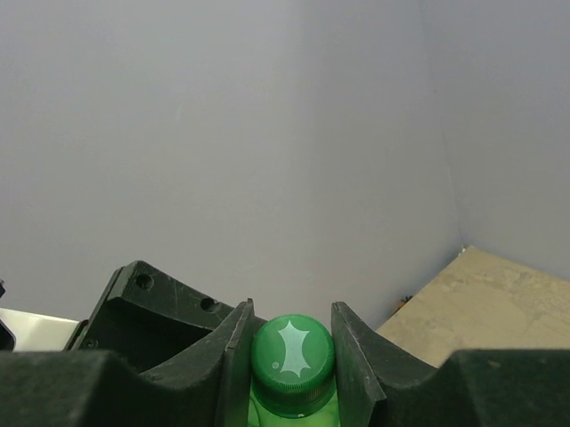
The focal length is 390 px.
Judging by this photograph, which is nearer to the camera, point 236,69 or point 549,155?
point 236,69

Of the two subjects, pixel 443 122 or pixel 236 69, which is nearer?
pixel 236 69

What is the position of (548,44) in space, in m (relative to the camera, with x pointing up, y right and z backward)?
(0.254, 0.396, -0.563)

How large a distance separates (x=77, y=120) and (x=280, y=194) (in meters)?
0.312

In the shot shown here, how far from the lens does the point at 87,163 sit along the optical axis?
511 millimetres

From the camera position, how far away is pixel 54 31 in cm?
46.3

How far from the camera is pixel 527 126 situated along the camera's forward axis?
2.134ft

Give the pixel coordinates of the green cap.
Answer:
[291,351]

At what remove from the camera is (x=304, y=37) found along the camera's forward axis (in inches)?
24.11

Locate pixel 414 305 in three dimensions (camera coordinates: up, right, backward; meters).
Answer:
(-0.202, 0.283, -0.830)

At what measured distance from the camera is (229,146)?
59.5 centimetres

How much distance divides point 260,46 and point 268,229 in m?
0.289

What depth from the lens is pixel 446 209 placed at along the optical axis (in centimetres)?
87.0

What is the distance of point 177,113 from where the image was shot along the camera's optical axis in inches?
21.61

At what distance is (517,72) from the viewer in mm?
621

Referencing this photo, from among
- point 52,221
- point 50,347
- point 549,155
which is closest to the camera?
point 50,347

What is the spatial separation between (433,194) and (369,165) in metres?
0.202

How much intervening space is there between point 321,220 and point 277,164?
0.459 ft
